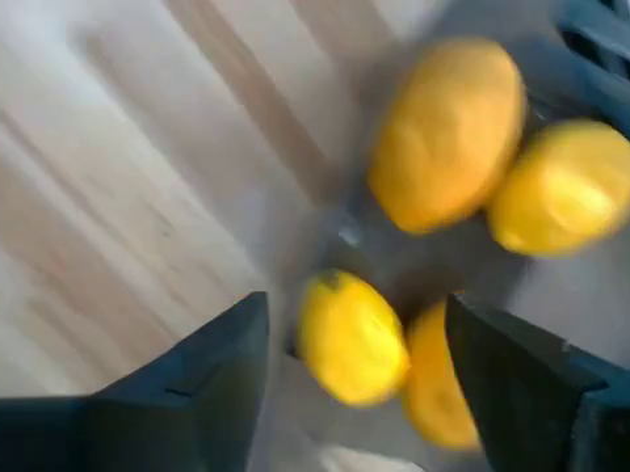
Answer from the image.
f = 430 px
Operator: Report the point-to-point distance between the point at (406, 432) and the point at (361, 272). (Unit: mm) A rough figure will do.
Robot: 114 millimetres.
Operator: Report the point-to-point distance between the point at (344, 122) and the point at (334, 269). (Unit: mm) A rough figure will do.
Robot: 75 millimetres.
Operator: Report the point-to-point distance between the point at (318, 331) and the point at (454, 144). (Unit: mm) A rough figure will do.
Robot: 90 millimetres.
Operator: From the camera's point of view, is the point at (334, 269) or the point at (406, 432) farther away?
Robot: The point at (406, 432).
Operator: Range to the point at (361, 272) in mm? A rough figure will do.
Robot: 226 millimetres.
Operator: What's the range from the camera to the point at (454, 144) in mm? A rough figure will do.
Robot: 150 millimetres.
